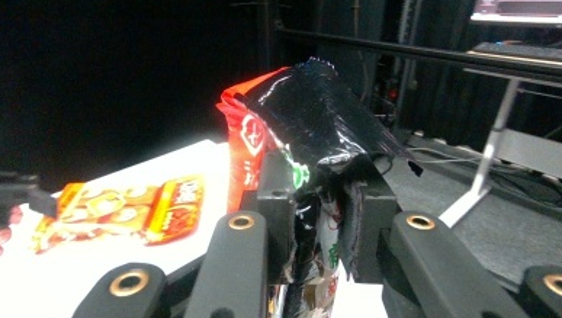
Query: Do you have the orange packets in sight? Return a boolean.
Result: True
Query: Locate a crumpled packet with one point.
Result: (301, 100)
